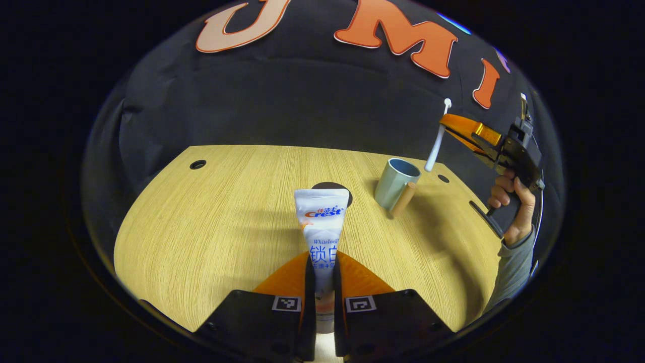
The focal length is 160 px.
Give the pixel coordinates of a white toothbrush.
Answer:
(437, 143)

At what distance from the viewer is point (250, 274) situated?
0.702ft

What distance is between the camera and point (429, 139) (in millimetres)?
578

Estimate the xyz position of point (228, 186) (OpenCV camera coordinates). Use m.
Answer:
(-0.251, 0.004, 0.375)

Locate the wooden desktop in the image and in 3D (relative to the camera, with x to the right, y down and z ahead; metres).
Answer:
(211, 211), at (-0.257, 0.070, 0.304)

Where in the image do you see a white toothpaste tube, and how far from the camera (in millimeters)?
(321,222), 116 millimeters

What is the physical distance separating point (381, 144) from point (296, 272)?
628 millimetres

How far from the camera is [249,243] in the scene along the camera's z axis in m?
0.263

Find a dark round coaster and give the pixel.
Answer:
(328, 185)

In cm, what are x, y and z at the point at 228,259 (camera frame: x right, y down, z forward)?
(-17.2, 15.4, 22.5)

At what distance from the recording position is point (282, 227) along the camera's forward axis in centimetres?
31.0

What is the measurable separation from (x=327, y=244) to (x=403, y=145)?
2.133 feet

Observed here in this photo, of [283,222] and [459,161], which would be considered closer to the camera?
[283,222]

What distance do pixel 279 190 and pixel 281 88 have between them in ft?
1.245

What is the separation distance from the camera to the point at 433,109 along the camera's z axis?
46.7 centimetres

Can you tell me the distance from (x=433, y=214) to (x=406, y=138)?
0.366 meters

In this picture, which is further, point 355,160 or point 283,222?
point 355,160

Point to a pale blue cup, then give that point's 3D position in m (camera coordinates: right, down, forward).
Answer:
[397, 182], at (0.176, -0.007, 0.351)

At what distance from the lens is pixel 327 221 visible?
0.116 metres

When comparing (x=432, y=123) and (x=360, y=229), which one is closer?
(x=360, y=229)

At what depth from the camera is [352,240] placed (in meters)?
0.304

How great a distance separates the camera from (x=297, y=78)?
406 millimetres
